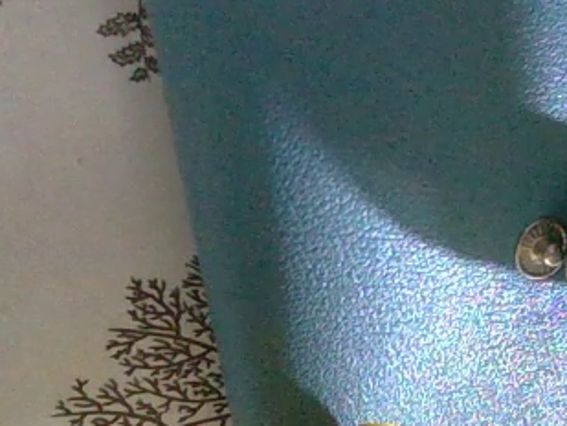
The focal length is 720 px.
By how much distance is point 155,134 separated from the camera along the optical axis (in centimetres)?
9.0

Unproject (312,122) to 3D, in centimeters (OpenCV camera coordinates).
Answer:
(0.3, -1.0, 8.1)

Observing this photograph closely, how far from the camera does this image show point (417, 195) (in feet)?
0.286

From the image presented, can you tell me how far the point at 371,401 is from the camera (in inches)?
3.64

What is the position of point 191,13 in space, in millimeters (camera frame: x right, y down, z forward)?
(-10, -21, 76)

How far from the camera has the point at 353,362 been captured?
0.090 metres

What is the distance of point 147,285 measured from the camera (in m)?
0.094

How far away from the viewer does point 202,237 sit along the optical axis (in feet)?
0.283

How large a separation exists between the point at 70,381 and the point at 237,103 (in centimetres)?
4.1

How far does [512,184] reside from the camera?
91mm

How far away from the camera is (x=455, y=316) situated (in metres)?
0.093

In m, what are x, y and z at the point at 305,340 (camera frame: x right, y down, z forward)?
(0.003, 0.016, 0.088)

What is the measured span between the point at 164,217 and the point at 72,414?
0.089 ft

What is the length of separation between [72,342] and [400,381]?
1.65 inches

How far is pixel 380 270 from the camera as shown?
8.8cm

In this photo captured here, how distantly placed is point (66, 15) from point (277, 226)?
0.034 m

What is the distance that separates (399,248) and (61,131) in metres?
0.043

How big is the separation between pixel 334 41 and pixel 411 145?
0.052 feet
